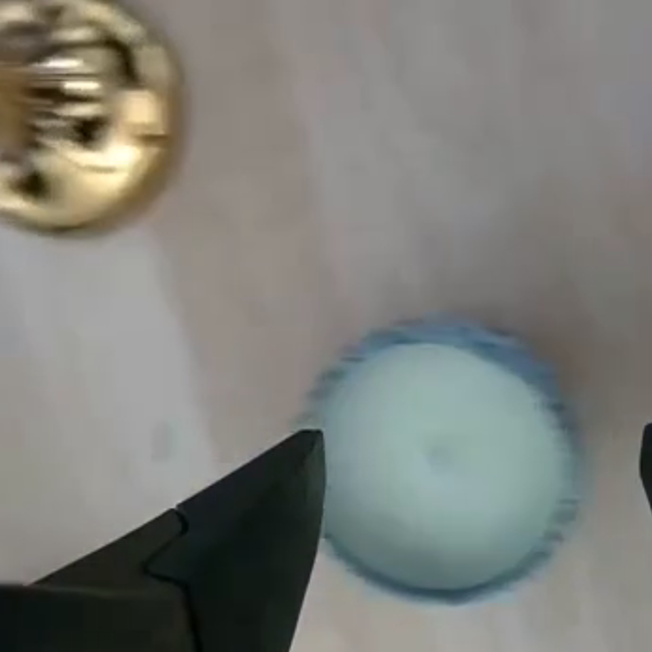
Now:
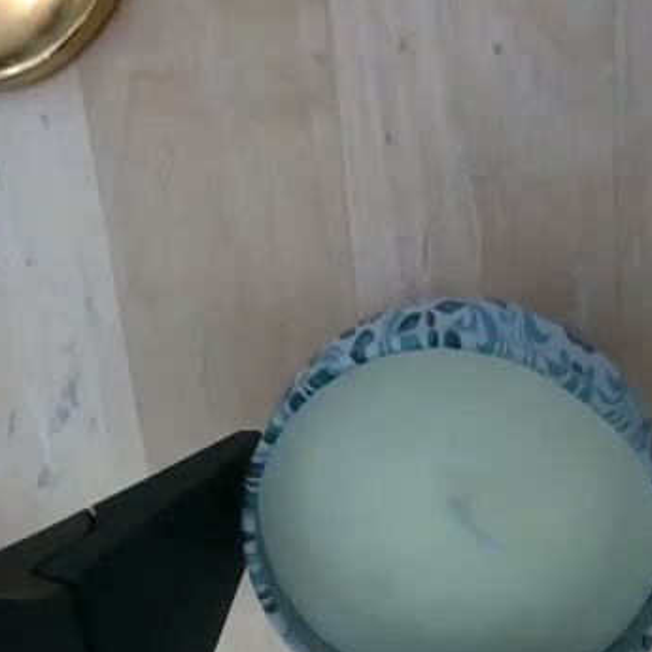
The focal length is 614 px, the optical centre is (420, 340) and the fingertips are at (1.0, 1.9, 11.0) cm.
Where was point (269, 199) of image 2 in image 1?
[281, 275]
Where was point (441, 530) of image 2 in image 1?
[417, 473]
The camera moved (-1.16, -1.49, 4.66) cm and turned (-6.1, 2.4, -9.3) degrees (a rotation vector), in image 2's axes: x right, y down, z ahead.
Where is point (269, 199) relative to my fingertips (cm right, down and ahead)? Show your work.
In image 1: (281, 275)
Lens distortion: small
Without the rotation = (281, 275) rotated by (6.1, -2.4, 9.3) degrees = (269, 183)
Shift in y = 183 − 199 = -16 px
Pixels from centre = 183 − 340 = -157 px
Depth = (focal length × move down − pixels from centre × move ahead) ÷ shift = (614 × (-1.49) − (-157) × 4.66) ÷ (-16) = (-914.86 − (-731.62)) ÷ (-16) = -183.24 ÷ (-16) = 11.5 cm
Right of the camera = (x − centre x) × depth ÷ focal length = (269 − 420) × 11.5 ÷ 614 = -2.8 cm
Down from the camera = (y − centre y) × depth ÷ focal length = (199 − 340) × 11.5 ÷ 614 = -2.6 cm
From the fingertips = (right, down, depth) − fingertips = (-2.8, -2.6, 11.5) − (1.0, 1.9, 11.0) = (-3.8, -4.5, 0.5) cm
Between the fingers? no
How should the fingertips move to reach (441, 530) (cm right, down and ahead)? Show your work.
In image 1: (417, 473)
Lens distortion: small
Without the rotation = (417, 473) rotated by (6.1, -2.4, 9.3) degrees = (376, 402)
Shift in y = 402 − 530 = -128 px
Pixels from centre = 402 − 340 = 62 px
Depth = (focal length × move down − pixels from centre × move ahead) ÷ shift = (614 × (-1.49) − 62 × 4.66) ÷ (-128) = (-914.86 − 288.92) ÷ (-128) = -1203.78 ÷ (-128) = 9.4 cm
Right of the camera = (x − centre x) × depth ÷ focal length = (441 − 420) × 9.4 ÷ 614 = 0.3 cm
Down from the camera = (y − centre y) × depth ÷ focal length = (530 − 340) × 9.4 ÷ 614 = 2.9 cm
From the fingertips = (right, down, depth) − fingertips = (0.3, 2.9, 9.4) − (1.0, 1.9, 11.0) = (-0.7, 1.0, -1.6) cm
Between the fingers? yes
